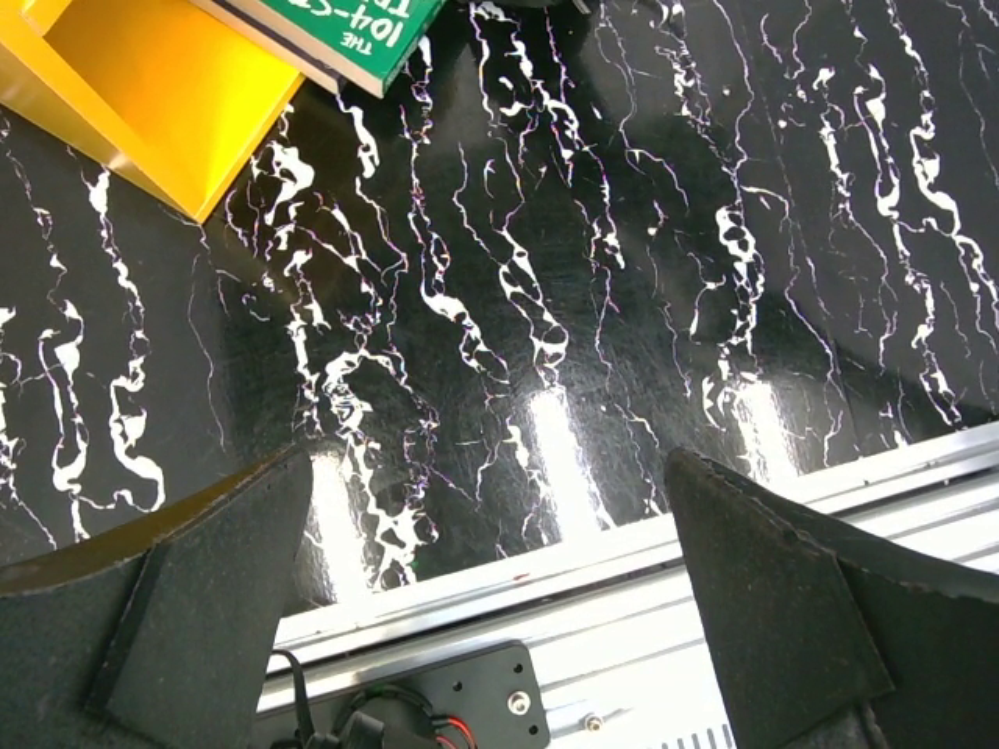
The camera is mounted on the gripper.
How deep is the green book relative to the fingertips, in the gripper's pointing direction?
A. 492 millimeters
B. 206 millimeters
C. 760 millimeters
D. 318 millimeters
D
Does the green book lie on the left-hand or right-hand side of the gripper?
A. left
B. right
A
